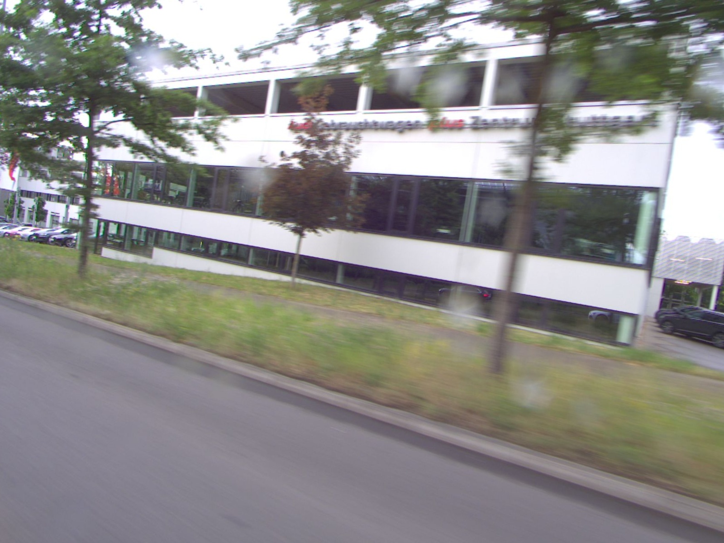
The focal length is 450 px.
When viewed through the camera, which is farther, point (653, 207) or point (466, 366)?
point (653, 207)

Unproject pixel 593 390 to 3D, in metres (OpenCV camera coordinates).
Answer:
(3.01, 1.48, 5.61)

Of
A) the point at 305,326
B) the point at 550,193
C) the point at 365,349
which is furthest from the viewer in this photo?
the point at 305,326

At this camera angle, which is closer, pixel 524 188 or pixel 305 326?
pixel 524 188

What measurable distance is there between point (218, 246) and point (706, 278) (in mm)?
50114

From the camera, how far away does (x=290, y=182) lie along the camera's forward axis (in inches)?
657

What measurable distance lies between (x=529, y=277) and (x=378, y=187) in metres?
9.57

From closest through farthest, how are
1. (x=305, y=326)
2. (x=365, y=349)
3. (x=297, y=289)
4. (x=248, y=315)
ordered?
1. (x=365, y=349)
2. (x=305, y=326)
3. (x=248, y=315)
4. (x=297, y=289)

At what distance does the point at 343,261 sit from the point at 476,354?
536 inches

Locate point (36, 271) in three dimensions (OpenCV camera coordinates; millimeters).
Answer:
(-9308, 3, 13338)

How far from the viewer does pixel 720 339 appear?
70.9 ft

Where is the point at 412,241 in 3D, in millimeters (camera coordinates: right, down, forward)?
(2169, -1225, 18833)

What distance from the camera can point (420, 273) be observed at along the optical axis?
1852cm

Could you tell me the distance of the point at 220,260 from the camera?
1007 inches

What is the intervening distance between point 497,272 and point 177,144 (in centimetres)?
1150

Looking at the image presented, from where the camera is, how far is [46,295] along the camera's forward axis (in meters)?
10.2

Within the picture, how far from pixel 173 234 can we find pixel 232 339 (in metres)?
23.5

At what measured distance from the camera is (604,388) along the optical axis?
5.32 m

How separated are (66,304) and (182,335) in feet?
13.4

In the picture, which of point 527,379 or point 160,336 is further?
point 160,336

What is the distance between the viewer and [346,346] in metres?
5.94

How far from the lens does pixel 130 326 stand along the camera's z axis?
8140mm

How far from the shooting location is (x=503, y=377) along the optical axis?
5.85 metres
